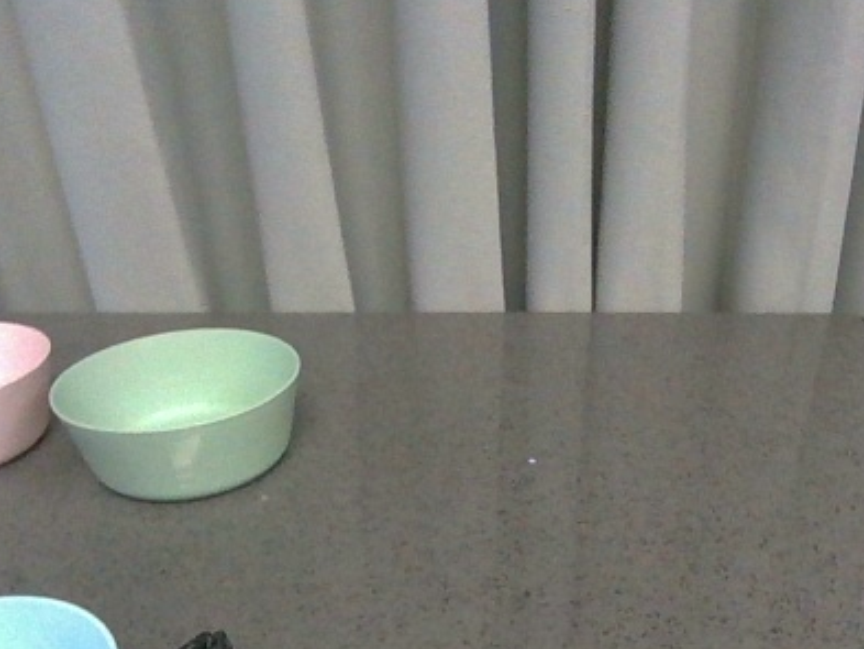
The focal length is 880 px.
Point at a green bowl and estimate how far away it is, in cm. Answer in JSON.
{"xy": [187, 436], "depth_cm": 38.7}
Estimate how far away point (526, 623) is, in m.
0.339
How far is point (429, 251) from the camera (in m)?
0.620
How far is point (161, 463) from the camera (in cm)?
39.5
